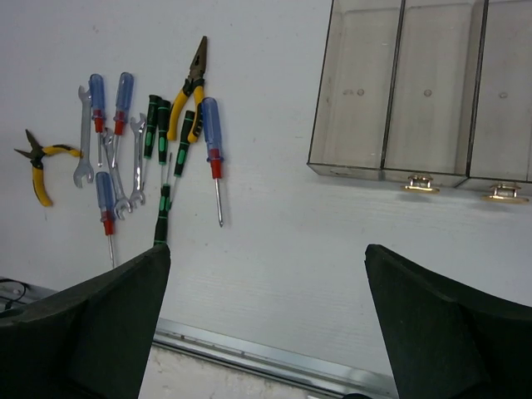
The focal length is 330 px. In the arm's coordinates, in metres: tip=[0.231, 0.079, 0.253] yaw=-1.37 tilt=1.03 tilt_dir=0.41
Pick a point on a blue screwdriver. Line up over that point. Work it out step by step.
Blue screwdriver: pixel (209, 107)
Where the gripper would land: (340, 251)
Gap right in the picture ≈ -0.171 m
Gap up in the picture ≈ 0.203 m
Picture right, in the arm's axes = (cos(yaw), sin(yaw)) = (cos(-1.37), sin(-1.37)) = (0.199, -0.980)
Picture up, in the arm's axes = (-sin(yaw), cos(yaw)) = (0.980, 0.199)
Move = gap right * picture right + gap up * picture up = -0.171 * (0.199, -0.980) + 0.203 * (0.980, 0.199) = (0.165, 0.208) m
Target = tip + move = (0.231, 0.079) + (0.165, 0.208) = (0.396, 0.287) m
Distance to move = sqrt(0.165^2 + 0.208^2) = 0.265 m
Lined up already (within 0.02 m)? 0.265 >= 0.02, so no
